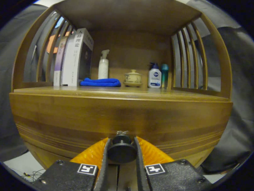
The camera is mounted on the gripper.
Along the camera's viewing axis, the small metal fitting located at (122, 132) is 0.140 m out.
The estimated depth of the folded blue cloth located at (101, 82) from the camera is 0.349 m.
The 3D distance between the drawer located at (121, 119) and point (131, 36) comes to 0.524 m.
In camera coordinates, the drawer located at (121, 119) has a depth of 0.138 m.
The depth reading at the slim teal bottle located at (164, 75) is 0.490 m.
